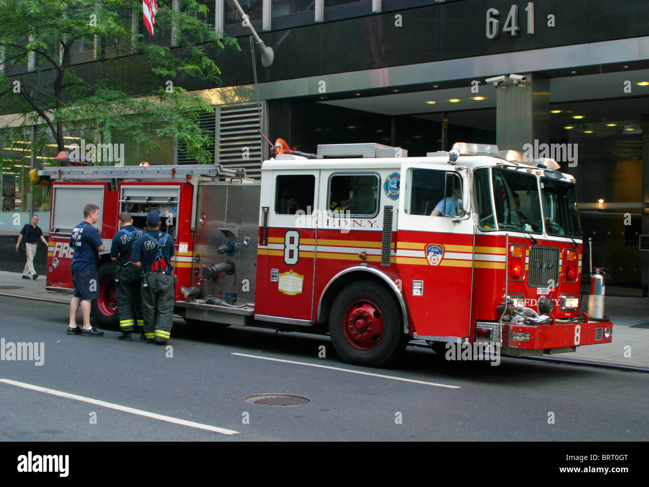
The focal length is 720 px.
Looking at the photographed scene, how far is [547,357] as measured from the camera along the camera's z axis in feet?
35.5

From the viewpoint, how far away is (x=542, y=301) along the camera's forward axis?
898 centimetres

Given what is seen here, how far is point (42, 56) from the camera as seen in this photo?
16.8 m

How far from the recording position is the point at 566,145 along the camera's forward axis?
693 inches

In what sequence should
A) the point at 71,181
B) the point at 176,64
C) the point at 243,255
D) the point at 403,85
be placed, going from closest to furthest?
the point at 243,255
the point at 71,181
the point at 403,85
the point at 176,64

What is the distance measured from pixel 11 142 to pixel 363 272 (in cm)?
1219

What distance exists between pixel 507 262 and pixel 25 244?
55.4 ft

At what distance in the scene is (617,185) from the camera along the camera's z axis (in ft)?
56.0

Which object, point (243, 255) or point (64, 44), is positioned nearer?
point (243, 255)

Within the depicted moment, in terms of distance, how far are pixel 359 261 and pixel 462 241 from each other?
1.42 meters

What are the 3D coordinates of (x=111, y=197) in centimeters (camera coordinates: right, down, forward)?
(-365, -78, 1223)

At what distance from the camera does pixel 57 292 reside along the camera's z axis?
12.6m

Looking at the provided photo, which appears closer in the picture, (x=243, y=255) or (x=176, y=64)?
(x=243, y=255)

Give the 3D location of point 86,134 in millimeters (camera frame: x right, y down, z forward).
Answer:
(-6248, -2863, 18750)

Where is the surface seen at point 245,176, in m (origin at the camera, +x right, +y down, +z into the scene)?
(-1.27, -1.07, 11.44)

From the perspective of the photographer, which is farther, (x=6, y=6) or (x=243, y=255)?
(x=6, y=6)

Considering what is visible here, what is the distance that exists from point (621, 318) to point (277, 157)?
8.56m

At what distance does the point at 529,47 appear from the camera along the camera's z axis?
14.2m

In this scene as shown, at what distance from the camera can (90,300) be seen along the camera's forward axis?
37.1 ft

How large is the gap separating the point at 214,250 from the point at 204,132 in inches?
285

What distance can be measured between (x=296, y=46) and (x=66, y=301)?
8.10 m

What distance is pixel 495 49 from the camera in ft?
47.7

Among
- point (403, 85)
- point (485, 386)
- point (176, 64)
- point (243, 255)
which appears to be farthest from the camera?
point (176, 64)
